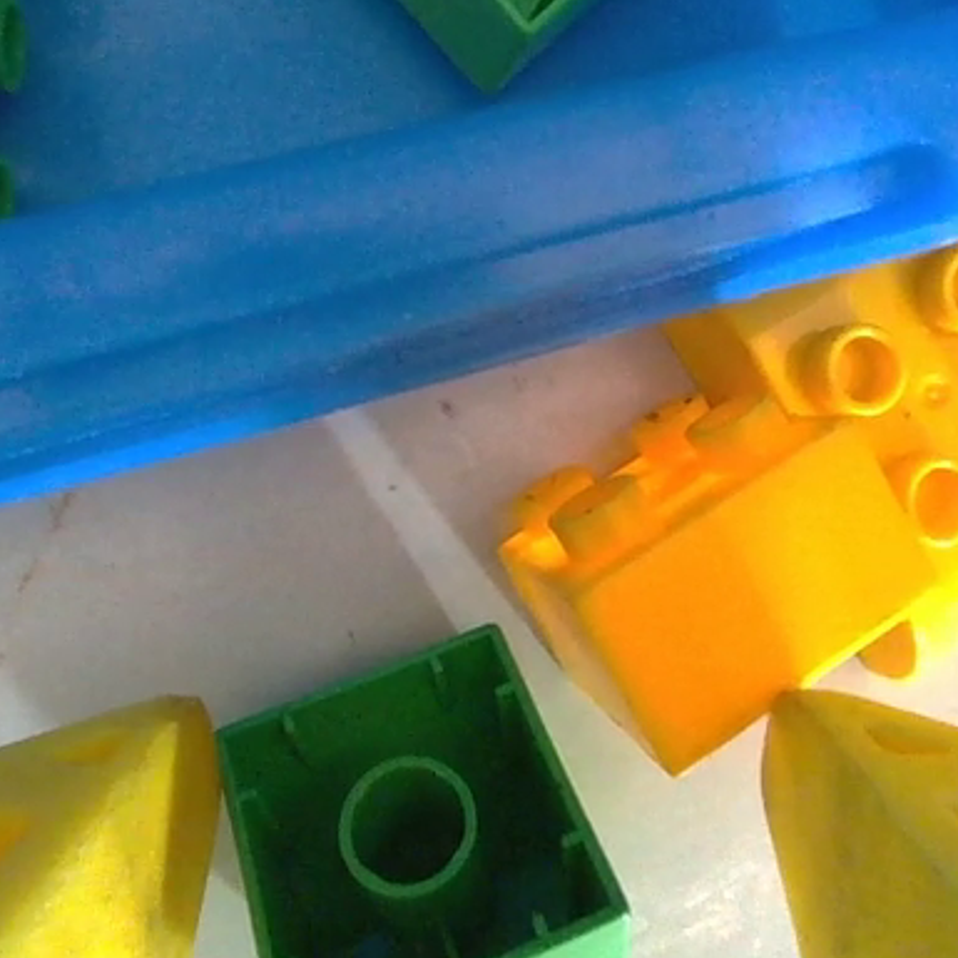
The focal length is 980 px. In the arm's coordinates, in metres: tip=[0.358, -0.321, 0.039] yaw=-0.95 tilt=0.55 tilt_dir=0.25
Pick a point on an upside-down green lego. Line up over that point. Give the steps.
Upside-down green lego: pixel (424, 832)
Spot straight below the gripper: (489, 744)
Gap right in the image ≈ -0.006 m
Gap up in the image ≈ -0.010 m
Image right, in the arm's axes = (cos(yaw), sin(yaw)) = (cos(-0.95), sin(-0.95)) = (0.582, -0.813)
Image up, in the arm's axes = (-sin(yaw), cos(yaw)) = (0.813, 0.582)
Move = gap right × image right + gap up × image up = -0.006 × (0.582, -0.813) + (-0.010) × (0.813, 0.582) = (-0.012, -0.001) m
Target = tip + move = (0.358, -0.321) + (-0.012, -0.001) = (0.346, -0.322) m
Distance to move = √((-0.012)² + (-0.001)²) = 0.012 m
Lined up before the move (within 0.02 m)? 0.012 < 0.02, so yes
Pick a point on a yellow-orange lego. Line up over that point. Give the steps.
Yellow-orange lego: pixel (822, 506)
Spot straight below the gripper: (489, 744)
Gap right in the image ≈ 0.033 m
Gap up in the image ≈ 0.023 m
Image right, in the arm's axes = (cos(yaw), sin(yaw)) = (cos(-0.95), sin(-0.95)) = (0.582, -0.813)
Image up, in the arm's axes = (-sin(yaw), cos(yaw)) = (0.813, 0.582)
Move = gap right × image right + gap up × image up = 0.033 × (0.582, -0.813) + 0.023 × (0.813, 0.582) = (0.038, -0.013) m
Target = tip + move = (0.358, -0.321) + (0.038, -0.013) = (0.396, -0.334) m
Distance to move = √(0.038² + (-0.013)²) = 0.040 m
Lined up before the move (within 0.02 m)? 0.040 ≥ 0.02, so no
